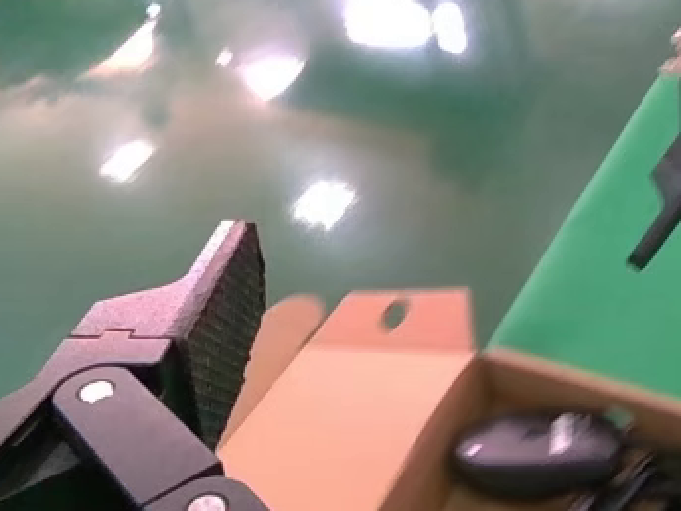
Q: Any idea how far pixel x=654, y=442 is from pixel x=289, y=393? (Unit: centimetres)
A: 24.9
Q: Work out how far pixel x=289, y=393 is from the camera's viewpoint. (Unit: centimetres)
A: 61.1
Q: How far from the camera would you say the mouse at x=533, y=446 is? (Unit: centimetres)
A: 51.3
Q: Judging by depth only, is pixel x=573, y=249 nearer to the viewer than pixel x=654, y=442? Write 1 for yes and 0 for no.
A: 0
Q: How far is it from the mouse at x=533, y=446 over to pixel x=573, y=249? (Unit: centimetres)
A: 19.4
Q: depth of pixel x=630, y=302
(Unit: centimetres)
A: 59.6
Q: Please compare pixel x=672, y=476 and pixel x=660, y=304 and say which is nearer to the camera.
A: pixel x=672, y=476
